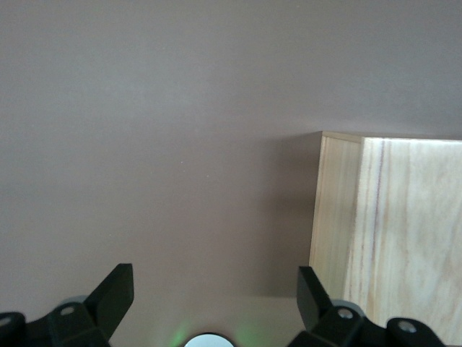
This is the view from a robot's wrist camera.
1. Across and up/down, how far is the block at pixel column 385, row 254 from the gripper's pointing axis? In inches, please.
9.9 to the right / 3.4 down
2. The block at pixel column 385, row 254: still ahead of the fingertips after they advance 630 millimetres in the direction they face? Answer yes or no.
No.
